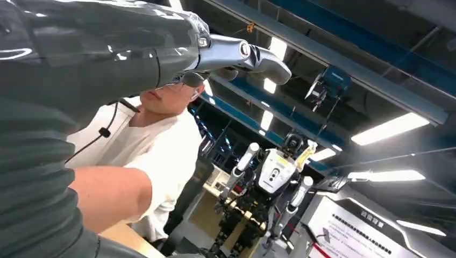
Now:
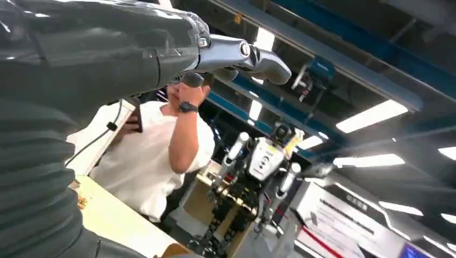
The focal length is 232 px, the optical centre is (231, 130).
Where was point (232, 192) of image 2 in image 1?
[240, 205]
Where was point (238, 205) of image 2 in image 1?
[246, 219]
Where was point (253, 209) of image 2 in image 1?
[262, 224]
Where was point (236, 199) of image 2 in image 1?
[245, 212]
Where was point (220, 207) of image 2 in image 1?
[228, 220]
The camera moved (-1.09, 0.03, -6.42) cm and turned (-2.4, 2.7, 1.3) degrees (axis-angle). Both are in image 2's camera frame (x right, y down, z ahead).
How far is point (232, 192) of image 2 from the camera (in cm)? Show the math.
Same point in image 1: (240, 205)
Lens distortion: small
Without the rotation = (240, 205) rotated by (2.4, -2.7, -1.3) degrees = (231, 194)
Disparity in y = 194 - 192 = 2 px, too small to triangulate
Estimated depth ≈ 219.3 cm
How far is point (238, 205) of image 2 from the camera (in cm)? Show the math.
Same point in image 1: (246, 219)
Lens distortion: small
Without the rotation = (246, 219) rotated by (2.4, -2.7, -1.3) degrees = (237, 208)
Disparity in y = 208 - 205 = 3 px, too small to triangulate
Estimated depth ≈ 221.4 cm
